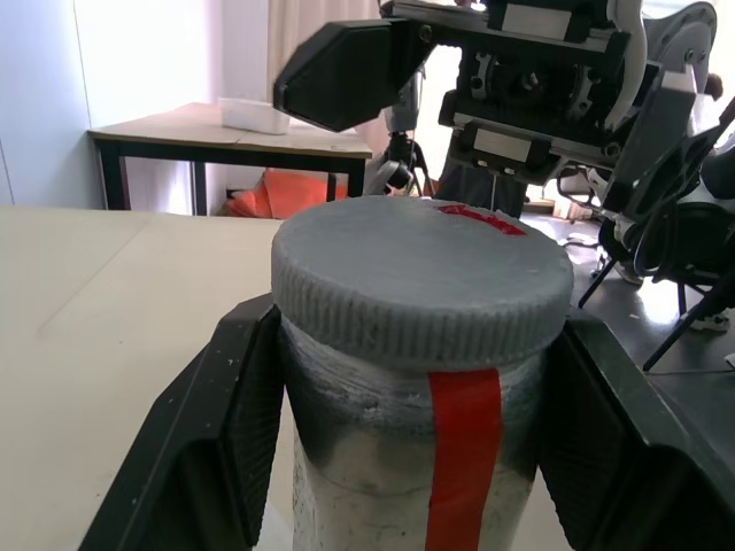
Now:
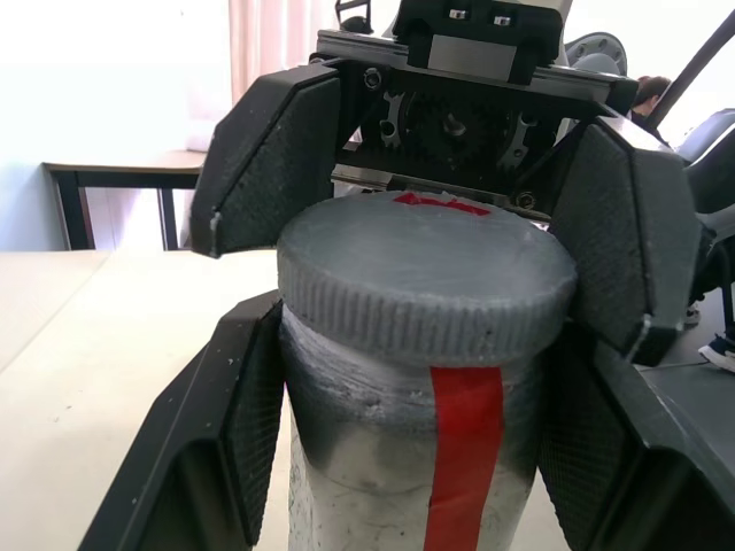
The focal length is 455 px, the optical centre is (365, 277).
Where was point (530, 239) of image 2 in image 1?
moved
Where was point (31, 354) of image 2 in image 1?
[79, 300]
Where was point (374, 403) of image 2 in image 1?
moved
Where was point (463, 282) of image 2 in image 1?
moved
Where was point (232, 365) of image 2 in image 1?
on the gripper
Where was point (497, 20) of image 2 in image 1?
out of view
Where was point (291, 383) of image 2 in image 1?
on the gripper
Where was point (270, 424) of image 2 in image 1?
on the gripper
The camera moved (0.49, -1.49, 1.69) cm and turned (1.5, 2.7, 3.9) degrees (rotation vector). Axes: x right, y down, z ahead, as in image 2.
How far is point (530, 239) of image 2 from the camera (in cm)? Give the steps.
Match in image 1: it moved, so can't triangulate
Estimated depth: about 8.0 cm
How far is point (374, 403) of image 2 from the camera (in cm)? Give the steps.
Match in image 1: it moved, so can't triangulate
Estimated depth: about 6.7 cm
